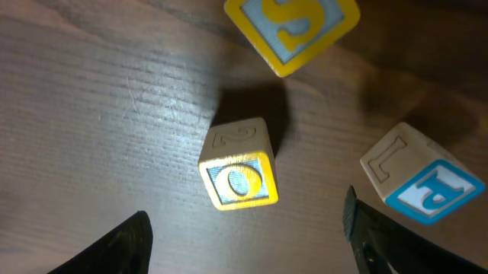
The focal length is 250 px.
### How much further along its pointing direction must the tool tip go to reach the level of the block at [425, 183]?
0.013 m.

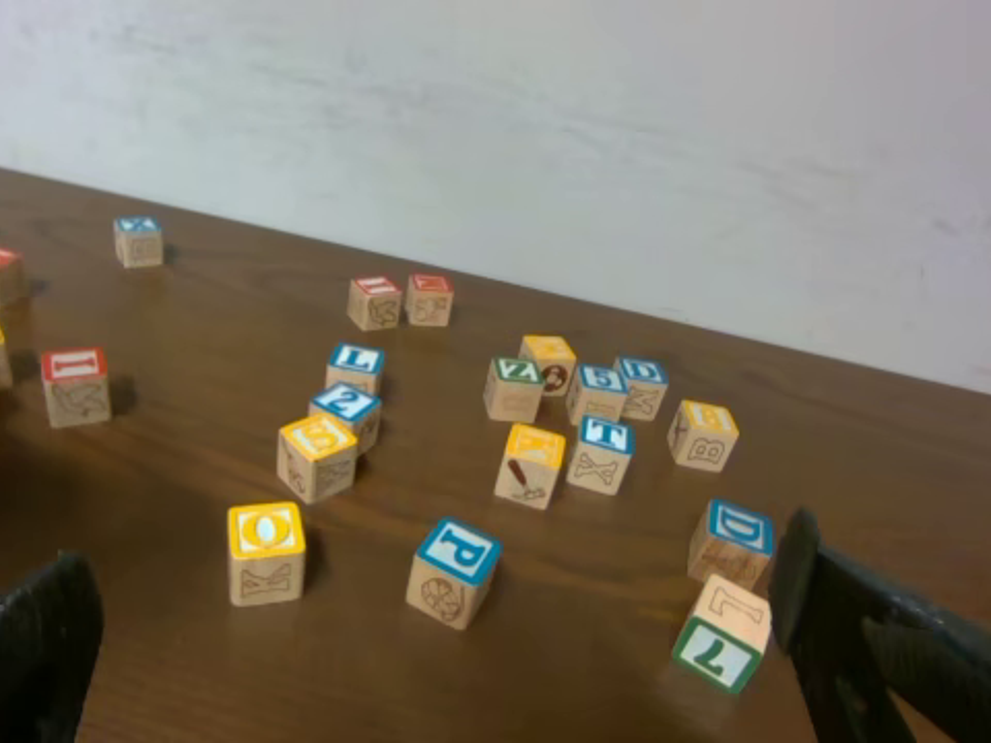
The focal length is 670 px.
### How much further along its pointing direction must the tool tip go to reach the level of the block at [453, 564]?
0.148 m.

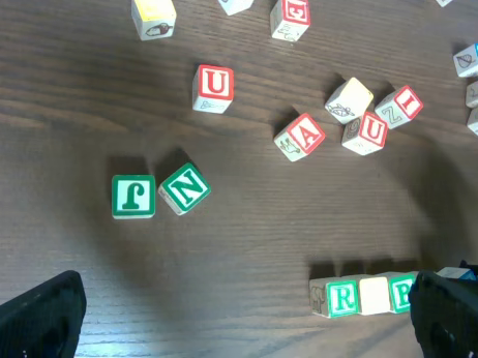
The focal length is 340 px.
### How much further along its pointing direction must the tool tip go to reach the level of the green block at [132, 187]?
0.147 m.

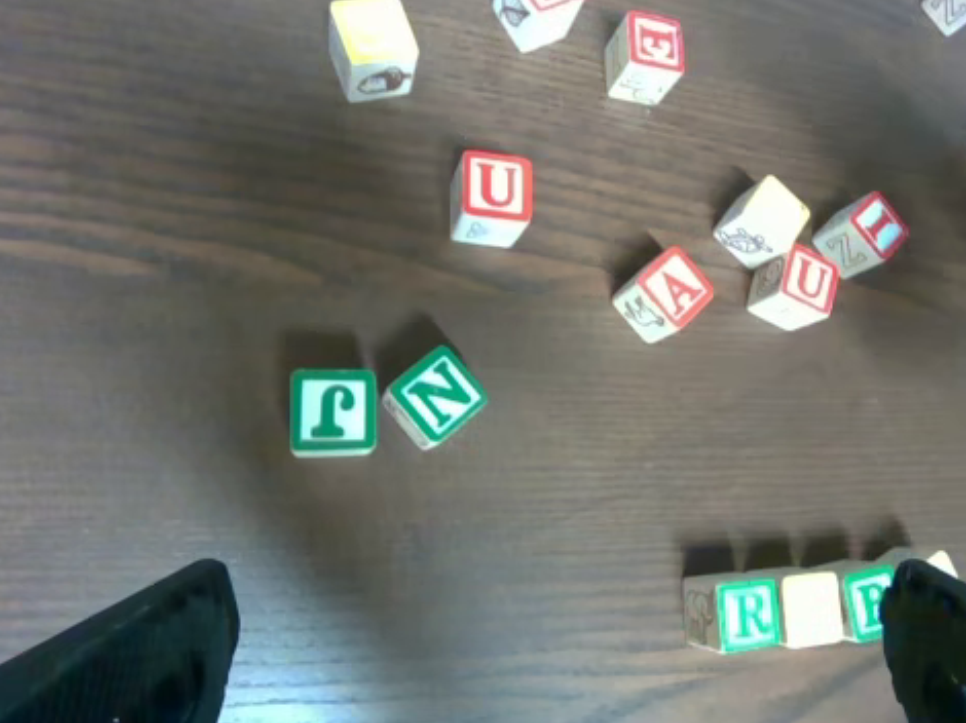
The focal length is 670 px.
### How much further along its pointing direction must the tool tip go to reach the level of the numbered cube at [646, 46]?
0.291 m.

